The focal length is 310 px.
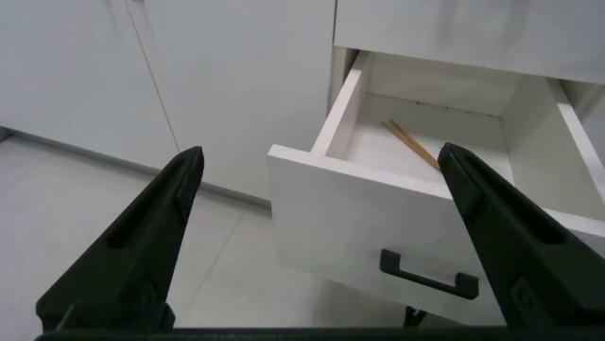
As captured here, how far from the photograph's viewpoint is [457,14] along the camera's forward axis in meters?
0.41

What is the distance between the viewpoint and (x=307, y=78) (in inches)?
20.83

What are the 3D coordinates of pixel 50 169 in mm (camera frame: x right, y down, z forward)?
(-806, -27, 972)

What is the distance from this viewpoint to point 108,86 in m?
0.70

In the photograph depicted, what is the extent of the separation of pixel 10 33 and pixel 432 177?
3.131 ft

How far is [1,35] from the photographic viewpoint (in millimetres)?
704

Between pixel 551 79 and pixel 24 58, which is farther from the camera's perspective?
pixel 24 58

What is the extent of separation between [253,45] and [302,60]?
0.288 feet

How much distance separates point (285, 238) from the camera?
1.298 ft

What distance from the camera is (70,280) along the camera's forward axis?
7.0 centimetres

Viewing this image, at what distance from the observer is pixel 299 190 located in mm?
326

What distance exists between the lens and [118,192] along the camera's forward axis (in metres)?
0.91

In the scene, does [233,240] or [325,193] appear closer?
[325,193]

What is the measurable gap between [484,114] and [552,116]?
0.640 feet

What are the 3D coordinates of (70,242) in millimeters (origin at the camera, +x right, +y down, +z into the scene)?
(-615, 173, 806)

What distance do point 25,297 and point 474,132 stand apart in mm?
1059

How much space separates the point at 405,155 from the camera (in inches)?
22.12

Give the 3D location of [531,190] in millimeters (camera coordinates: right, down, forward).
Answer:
(345, 20, 461)

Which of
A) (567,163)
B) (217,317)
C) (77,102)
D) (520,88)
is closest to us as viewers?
(567,163)

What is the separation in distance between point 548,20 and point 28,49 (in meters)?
1.00

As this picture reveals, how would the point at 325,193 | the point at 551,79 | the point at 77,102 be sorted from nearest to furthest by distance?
the point at 325,193 → the point at 551,79 → the point at 77,102

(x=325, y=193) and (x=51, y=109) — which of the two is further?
(x=51, y=109)

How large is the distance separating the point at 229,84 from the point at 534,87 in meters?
0.54
